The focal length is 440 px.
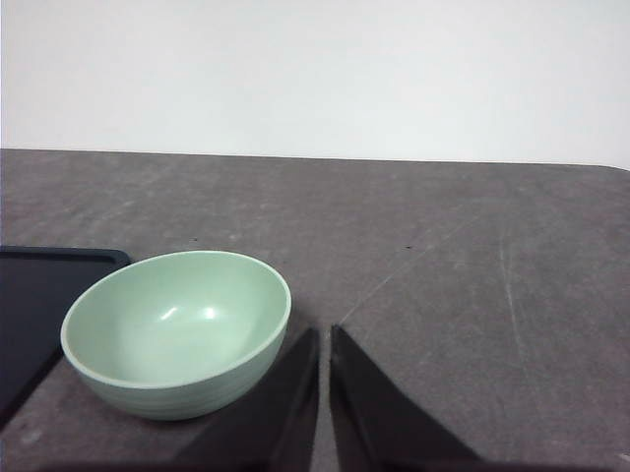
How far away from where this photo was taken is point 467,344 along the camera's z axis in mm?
335

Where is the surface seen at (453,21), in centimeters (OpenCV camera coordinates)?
(18.3, -30.3, 63.3)

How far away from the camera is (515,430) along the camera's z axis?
0.881 feet

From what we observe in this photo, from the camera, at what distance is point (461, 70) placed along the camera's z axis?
0.663 metres

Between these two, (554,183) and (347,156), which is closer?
(554,183)

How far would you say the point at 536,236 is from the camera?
0.494 m

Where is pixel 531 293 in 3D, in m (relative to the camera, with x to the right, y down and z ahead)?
(0.184, 0.052, 0.397)

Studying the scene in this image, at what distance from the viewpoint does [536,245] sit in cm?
47.5

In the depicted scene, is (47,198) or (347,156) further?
(347,156)

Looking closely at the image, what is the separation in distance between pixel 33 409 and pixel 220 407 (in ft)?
0.398

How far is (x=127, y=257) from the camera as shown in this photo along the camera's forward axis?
1.390 feet

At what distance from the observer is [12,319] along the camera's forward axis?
1.139 feet

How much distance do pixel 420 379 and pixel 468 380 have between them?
3.2 cm

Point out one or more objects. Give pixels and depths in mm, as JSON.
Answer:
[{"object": "green bowl", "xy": [178, 329], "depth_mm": 336}, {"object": "tray", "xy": [39, 296], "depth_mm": 374}]

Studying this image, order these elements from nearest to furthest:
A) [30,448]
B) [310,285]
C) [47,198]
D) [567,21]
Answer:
1. [30,448]
2. [310,285]
3. [47,198]
4. [567,21]

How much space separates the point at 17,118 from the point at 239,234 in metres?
0.496

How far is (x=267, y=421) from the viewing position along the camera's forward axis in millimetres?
78

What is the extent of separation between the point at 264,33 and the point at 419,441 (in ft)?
2.191
